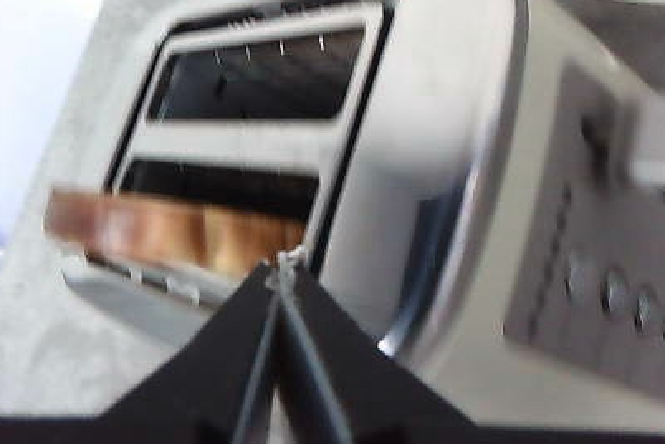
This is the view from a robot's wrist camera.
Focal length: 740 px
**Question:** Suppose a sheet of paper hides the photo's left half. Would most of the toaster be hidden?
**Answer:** no

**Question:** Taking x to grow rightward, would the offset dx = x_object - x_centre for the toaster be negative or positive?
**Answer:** positive

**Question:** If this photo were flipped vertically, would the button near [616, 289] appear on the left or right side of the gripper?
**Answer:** right

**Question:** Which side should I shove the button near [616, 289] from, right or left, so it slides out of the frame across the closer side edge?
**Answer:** left

